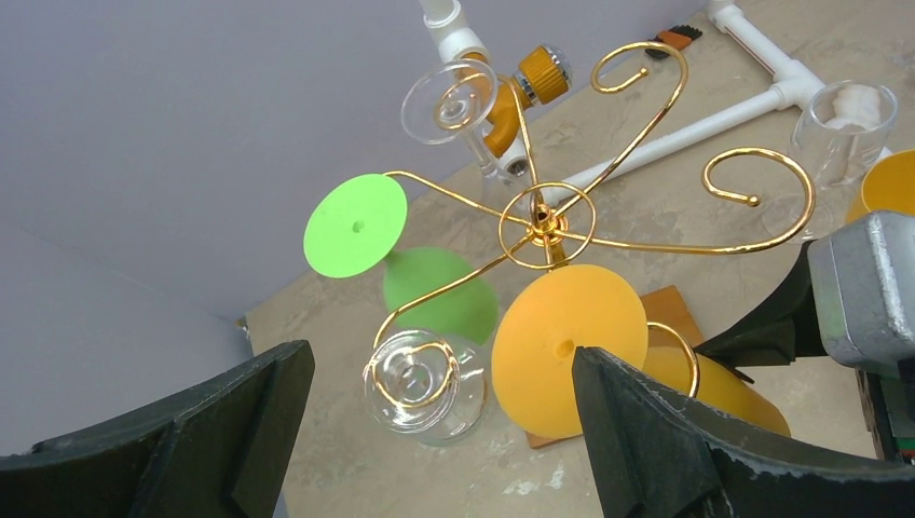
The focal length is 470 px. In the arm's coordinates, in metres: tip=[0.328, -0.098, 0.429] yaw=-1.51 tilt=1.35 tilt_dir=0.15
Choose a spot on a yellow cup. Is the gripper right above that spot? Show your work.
Yellow cup: pixel (887, 186)
Where the gripper would land: (504, 387)
Error right in the image ≈ 0.276 m
Error up in the image ≈ 0.187 m
Image right, in the arm's axes = (cos(yaw), sin(yaw)) = (cos(-1.51), sin(-1.51)) = (0.061, -0.998)
Image up, in the arm's axes = (-sin(yaw), cos(yaw)) = (0.998, 0.061)
Move = error right × image right + error up × image up = 0.276 × (0.061, -0.998) + 0.187 × (0.998, 0.061) = (0.203, -0.264) m
New position = tip + move = (0.328, -0.098) + (0.203, -0.264) = (0.531, -0.362) m
Distance to move = √(0.203² + (-0.264)²) = 0.333 m
Lined up (within 0.02 m)? 0.333 ≥ 0.02, so no
